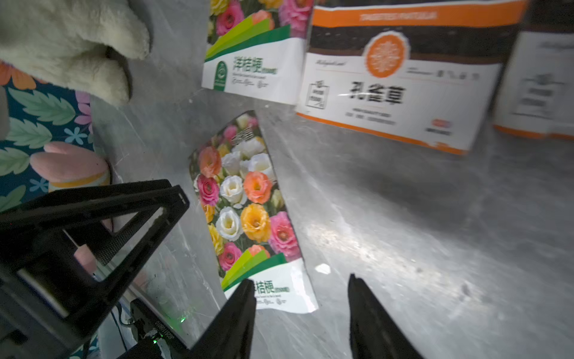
Measured from the camera, the closer of the surface at (240, 94) and the surface at (177, 163) is the surface at (240, 94).
The real-world distance between the surface at (411, 276) and the surface at (177, 163) is approximately 26.7 cm.
The photo places the surface at (411, 276) at a depth of 13.3 cm.
The distance between the lens and the surface at (433, 16) is 11.0 cm.
The depth of the surface at (101, 312) is 10.6 cm.
The actual distance between the surface at (101, 312) and the surface at (513, 329) is close to 22.3 cm.
